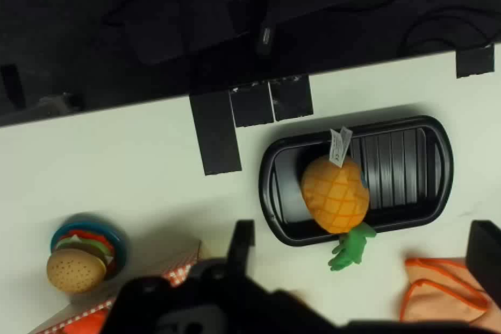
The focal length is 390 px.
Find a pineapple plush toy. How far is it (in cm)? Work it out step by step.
Pixel: (334, 191)
Edges: (315, 219), (369, 199)
Size in the image = sqrt((369 - 315)^2 + (219 - 199)^2) = 58 px
Real size ≈ 7.1 cm
Distance from the camera = focal length * real size / size in the image = 390 * 7.1 / 58 = 47.7 cm
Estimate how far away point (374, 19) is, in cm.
125.0
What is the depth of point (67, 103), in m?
1.219
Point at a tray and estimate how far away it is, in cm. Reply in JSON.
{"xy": [400, 149], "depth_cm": 53.4}
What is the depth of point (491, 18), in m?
1.275
